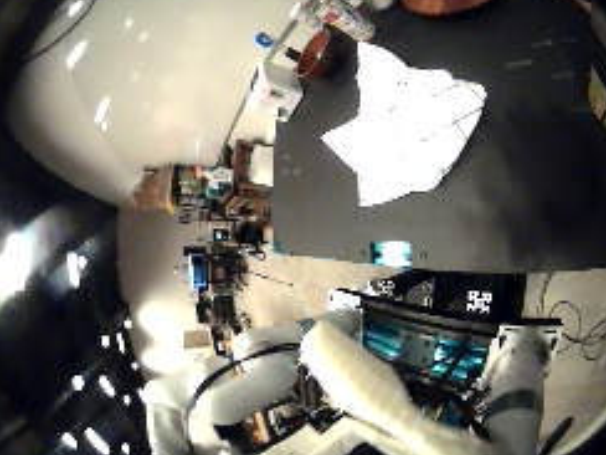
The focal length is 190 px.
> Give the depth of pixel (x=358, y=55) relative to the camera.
Approx. 39.8 cm
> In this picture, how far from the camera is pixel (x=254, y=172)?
Approx. 130.2 cm
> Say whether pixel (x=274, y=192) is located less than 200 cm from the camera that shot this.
Yes
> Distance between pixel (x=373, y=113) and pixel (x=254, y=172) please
Approx. 108.9 cm
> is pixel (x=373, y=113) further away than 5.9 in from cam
Yes
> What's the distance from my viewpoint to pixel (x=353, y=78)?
Approx. 41.8 cm
